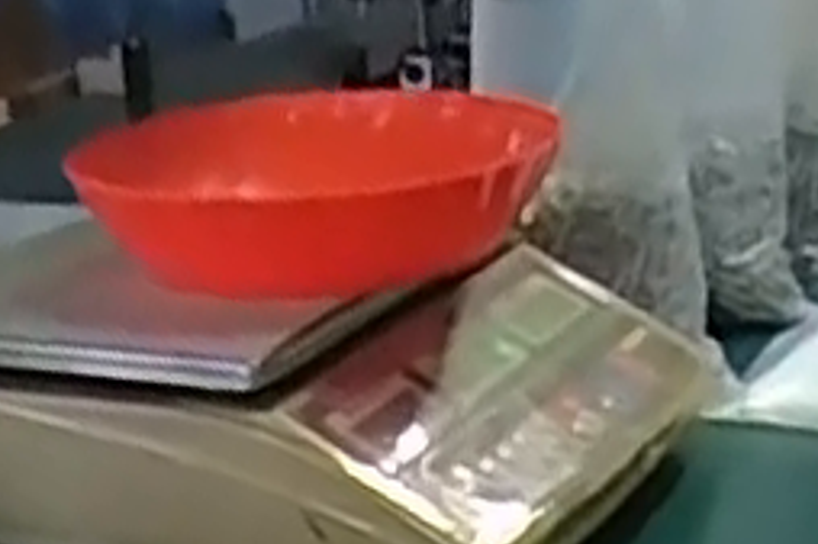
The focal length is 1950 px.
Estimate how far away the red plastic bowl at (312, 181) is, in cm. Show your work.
Edge pixels: (63, 162), (553, 162)
Actual span: about 22.1 cm
Apparent span = 553 - 63 = 490 px
Depth = focal length * actual span / apparent span = 1950 * 22.1 / 490 = 87.9 cm
